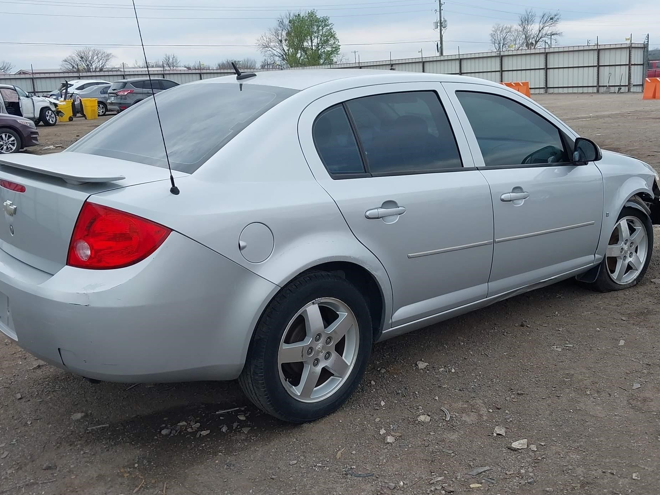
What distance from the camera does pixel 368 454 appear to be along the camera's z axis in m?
3.13

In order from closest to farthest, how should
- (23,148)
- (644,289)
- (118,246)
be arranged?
(118,246) < (644,289) < (23,148)

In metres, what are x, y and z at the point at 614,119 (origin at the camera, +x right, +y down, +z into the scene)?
(7.99, -3.59, 19.80)

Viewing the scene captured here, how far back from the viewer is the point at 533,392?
3647 millimetres

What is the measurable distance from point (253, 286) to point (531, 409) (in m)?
1.52

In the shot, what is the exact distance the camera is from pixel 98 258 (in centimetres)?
288

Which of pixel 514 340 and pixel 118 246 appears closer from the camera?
pixel 118 246

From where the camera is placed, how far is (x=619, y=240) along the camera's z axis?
5058 millimetres

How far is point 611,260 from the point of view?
5089 mm

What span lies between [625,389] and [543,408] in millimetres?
501

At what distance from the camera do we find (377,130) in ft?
11.9

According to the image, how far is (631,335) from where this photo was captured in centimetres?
433

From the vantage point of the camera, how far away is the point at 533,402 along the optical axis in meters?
3.54

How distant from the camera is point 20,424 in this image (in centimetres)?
349

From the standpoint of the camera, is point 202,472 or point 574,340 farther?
point 574,340

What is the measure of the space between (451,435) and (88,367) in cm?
161

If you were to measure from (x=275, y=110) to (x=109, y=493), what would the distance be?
179cm

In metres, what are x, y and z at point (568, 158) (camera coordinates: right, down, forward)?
(1.53, -0.57, 4.53)

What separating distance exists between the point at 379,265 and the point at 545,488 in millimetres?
1232

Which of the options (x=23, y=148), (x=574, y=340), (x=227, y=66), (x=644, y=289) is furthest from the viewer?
(x=227, y=66)

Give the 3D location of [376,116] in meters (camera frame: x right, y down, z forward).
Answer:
(0.24, -0.67, 3.66)

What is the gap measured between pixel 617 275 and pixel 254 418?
3005mm

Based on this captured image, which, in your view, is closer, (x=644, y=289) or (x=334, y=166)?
(x=334, y=166)
